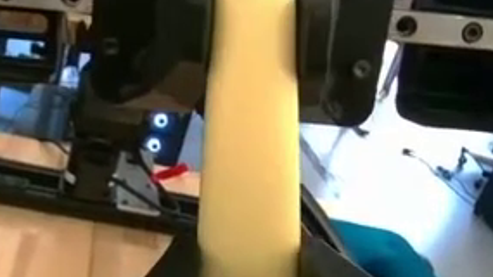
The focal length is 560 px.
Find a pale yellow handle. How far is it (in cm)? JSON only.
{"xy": [249, 220], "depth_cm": 10.4}
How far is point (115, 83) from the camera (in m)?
0.159
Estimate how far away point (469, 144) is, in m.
4.409
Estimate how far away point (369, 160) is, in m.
4.063
